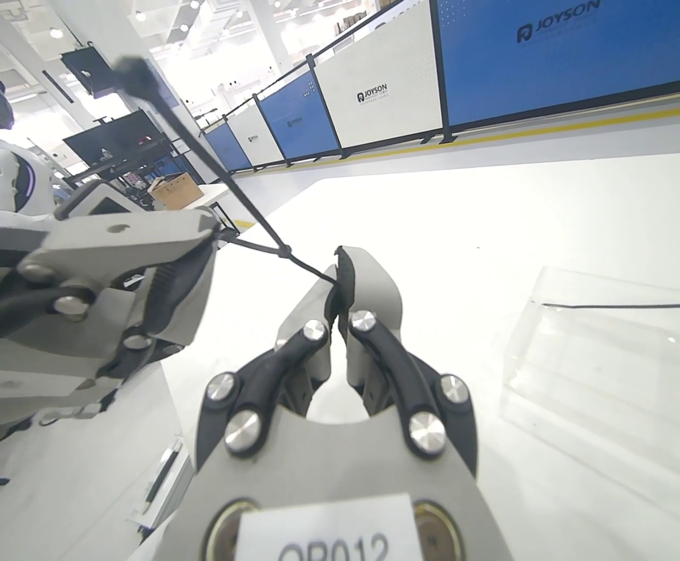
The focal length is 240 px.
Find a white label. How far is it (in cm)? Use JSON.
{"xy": [376, 528], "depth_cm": 4.4}
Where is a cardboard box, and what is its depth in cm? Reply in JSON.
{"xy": [176, 189], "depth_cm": 140.2}
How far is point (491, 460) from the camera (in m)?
0.15
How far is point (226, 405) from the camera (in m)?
0.06
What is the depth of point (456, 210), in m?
0.37
